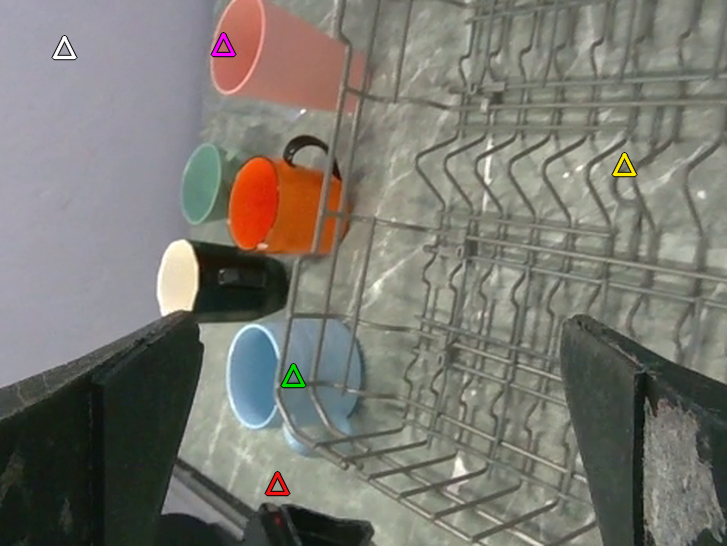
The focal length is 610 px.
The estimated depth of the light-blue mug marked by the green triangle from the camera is 51.6 centimetres.
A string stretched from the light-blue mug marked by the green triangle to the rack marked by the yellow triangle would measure 30.6 centimetres.
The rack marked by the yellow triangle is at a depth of 38.1 centimetres.
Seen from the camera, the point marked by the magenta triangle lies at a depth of 54.9 centimetres.
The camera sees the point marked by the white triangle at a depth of 76.4 centimetres.
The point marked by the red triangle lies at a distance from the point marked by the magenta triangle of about 44.0 centimetres.
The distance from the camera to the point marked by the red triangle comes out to 65.1 centimetres.
